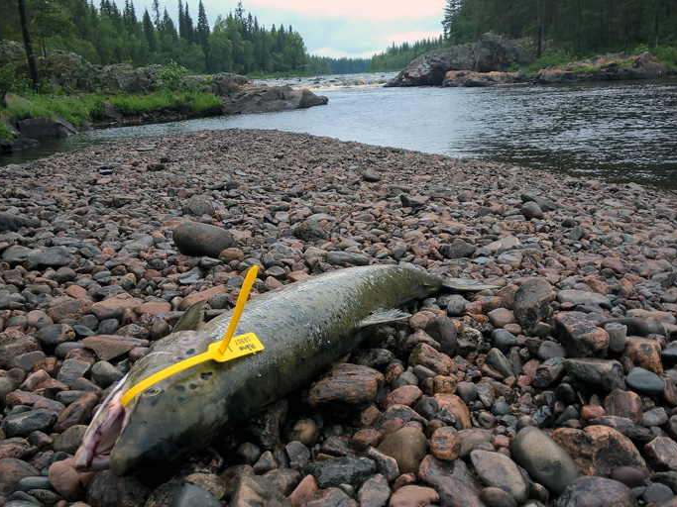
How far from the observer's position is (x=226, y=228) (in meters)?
5.96

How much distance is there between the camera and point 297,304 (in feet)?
9.30

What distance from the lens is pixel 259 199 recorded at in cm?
775

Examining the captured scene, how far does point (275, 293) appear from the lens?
3.01 meters

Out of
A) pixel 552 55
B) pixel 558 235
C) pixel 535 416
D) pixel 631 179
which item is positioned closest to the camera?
pixel 535 416

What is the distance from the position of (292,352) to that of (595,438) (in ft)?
5.37

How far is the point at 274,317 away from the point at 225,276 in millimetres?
1735

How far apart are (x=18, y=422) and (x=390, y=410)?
2042 mm

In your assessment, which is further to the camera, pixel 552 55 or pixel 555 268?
pixel 552 55

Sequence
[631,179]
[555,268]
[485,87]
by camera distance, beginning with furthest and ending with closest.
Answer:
1. [485,87]
2. [631,179]
3. [555,268]

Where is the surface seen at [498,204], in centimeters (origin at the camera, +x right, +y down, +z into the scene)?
(282, -87, 788)

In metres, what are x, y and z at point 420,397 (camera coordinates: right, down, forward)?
(0.50, 0.89, 2.72)

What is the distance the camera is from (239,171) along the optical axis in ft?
33.6

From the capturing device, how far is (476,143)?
17.3 m

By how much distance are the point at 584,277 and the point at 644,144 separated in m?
14.0

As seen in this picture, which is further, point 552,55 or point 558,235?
point 552,55

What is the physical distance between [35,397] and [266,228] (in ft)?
12.6

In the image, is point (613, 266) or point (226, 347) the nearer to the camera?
point (226, 347)

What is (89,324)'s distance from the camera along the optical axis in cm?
331

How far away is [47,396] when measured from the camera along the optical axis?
8.42ft

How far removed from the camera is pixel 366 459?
2.22 metres

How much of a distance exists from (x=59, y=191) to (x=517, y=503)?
326 inches

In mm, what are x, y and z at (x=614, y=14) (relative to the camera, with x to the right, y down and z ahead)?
(42946, -37379, 70024)
